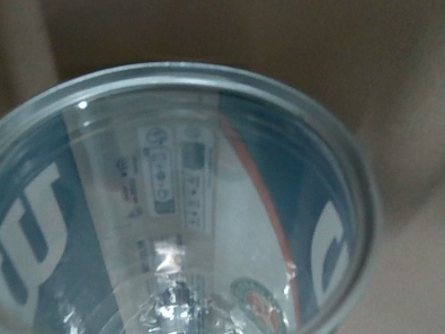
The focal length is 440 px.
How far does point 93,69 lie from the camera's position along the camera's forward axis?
104 mm

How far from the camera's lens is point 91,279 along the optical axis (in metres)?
0.140

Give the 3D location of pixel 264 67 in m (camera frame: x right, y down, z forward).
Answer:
(0.009, -0.023, 0.102)

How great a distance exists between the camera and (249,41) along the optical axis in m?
0.097

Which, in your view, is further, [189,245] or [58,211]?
[189,245]

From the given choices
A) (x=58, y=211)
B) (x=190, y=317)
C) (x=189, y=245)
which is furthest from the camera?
(x=190, y=317)

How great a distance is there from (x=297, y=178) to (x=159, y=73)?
46mm

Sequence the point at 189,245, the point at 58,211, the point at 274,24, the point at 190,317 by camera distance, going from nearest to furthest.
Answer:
the point at 274,24, the point at 58,211, the point at 189,245, the point at 190,317

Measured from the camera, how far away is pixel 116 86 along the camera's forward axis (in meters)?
0.104

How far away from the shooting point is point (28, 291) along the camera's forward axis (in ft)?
0.383

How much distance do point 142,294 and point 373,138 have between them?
0.313ft

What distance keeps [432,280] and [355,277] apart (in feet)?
0.153

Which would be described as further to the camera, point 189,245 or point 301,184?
point 189,245

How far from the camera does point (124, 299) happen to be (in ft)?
0.501

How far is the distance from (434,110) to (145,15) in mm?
71

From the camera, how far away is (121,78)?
0.102 m

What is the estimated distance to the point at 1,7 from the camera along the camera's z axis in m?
0.094

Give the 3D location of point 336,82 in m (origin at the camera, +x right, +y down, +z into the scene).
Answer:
(0.026, -0.019, 0.103)

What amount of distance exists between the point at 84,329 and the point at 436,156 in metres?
0.123

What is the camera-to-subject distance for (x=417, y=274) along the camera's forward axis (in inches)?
6.07

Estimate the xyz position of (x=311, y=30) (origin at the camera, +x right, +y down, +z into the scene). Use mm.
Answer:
(19, -29, 95)

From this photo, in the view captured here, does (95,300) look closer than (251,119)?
No

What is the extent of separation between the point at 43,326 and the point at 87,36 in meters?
0.084
